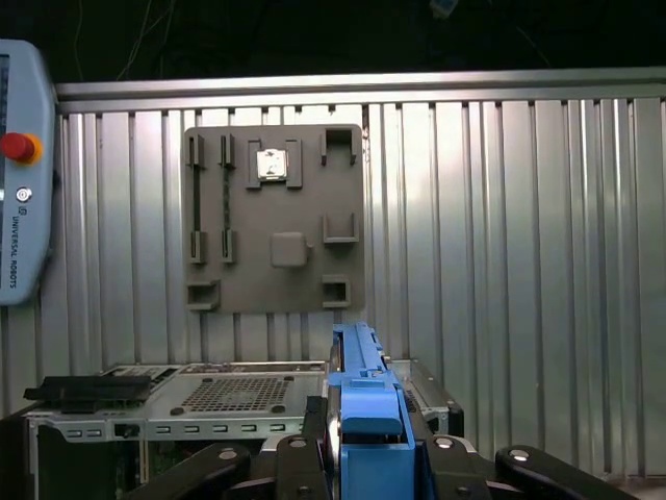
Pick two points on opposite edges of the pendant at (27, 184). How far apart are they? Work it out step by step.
Real size ≈ 28.7 cm
Edge pixels: (27, 43), (27, 299)
Size in pixels = 299 - 43 = 256 px
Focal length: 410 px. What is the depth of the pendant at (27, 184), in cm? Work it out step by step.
Distance = focal length × real size / size in pixels = 410 × 28.7 / 256 = 46.0 cm
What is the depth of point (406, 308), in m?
0.489
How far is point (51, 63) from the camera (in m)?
1.326
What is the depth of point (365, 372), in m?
0.151
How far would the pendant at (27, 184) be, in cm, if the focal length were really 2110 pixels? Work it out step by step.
Distance = focal length × real size / size in pixels = 2110 × 28.7 / 256 = 236.6 cm
